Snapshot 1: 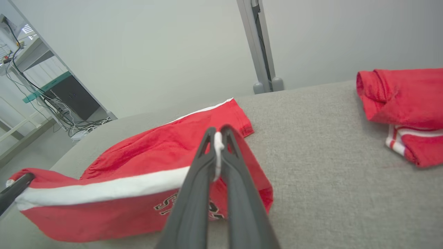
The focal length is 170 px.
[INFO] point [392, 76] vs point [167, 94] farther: Point [167, 94]
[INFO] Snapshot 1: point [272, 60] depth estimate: 59.0 cm
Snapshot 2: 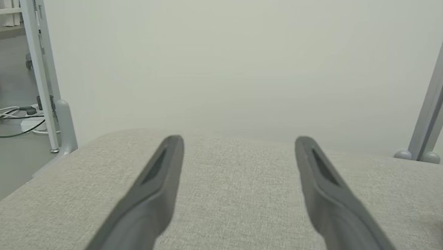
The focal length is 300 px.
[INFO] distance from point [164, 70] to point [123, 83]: 13.8 cm
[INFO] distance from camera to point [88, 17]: 79.3 cm
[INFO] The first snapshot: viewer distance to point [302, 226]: 15.4 cm
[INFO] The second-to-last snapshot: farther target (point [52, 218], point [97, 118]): Point [97, 118]
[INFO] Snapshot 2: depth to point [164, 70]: 79.0 cm
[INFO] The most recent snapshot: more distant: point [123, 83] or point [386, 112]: Point [123, 83]
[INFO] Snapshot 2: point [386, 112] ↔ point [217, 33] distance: 44.3 cm
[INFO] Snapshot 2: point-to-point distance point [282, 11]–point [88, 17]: 50.4 cm
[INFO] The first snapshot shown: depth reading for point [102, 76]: 87.7 cm
